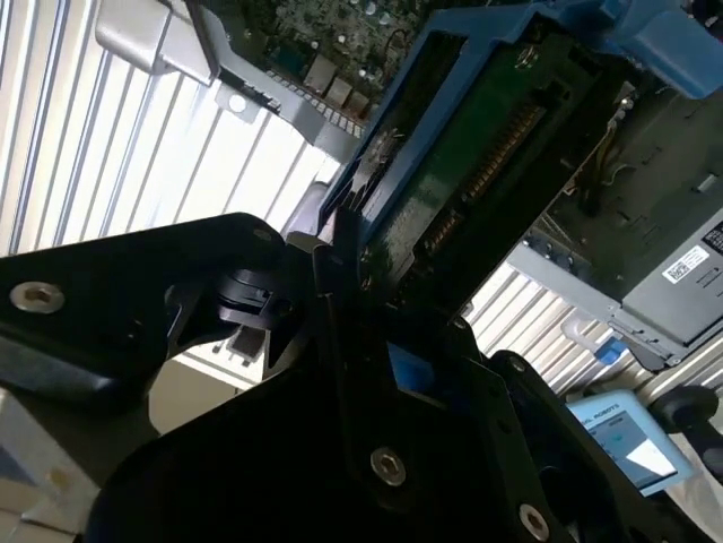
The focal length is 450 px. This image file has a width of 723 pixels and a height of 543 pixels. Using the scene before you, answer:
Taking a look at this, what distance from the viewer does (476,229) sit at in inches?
4.24

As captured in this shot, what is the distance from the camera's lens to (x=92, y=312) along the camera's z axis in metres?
0.07

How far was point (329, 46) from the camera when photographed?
35.6cm

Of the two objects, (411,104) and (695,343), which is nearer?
(411,104)

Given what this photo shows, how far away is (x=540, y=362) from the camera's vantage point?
1.735 feet

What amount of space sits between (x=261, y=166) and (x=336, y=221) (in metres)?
0.30

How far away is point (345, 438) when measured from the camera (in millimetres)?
69

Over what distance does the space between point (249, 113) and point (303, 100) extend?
1.29 inches

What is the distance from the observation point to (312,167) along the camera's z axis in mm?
421

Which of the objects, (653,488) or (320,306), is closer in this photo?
(320,306)

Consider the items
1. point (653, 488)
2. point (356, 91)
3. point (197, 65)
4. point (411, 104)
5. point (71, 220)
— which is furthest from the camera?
point (653, 488)

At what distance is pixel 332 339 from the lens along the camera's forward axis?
87 mm

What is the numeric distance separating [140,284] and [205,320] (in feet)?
0.07

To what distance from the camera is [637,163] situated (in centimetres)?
34.1

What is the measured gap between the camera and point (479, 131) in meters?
0.11

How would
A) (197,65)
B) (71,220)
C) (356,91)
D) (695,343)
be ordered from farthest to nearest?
1. (71,220)
2. (356,91)
3. (695,343)
4. (197,65)

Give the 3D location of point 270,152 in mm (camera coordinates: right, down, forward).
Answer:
(-83, -109, 415)

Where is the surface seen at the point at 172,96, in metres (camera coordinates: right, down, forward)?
(-0.166, -0.153, 0.393)

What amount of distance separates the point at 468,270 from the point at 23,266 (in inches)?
3.57

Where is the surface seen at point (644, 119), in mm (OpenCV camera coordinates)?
(229, -121, 356)

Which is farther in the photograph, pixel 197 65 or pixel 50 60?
pixel 50 60

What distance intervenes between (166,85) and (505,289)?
0.38m

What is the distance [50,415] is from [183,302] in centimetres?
3.3
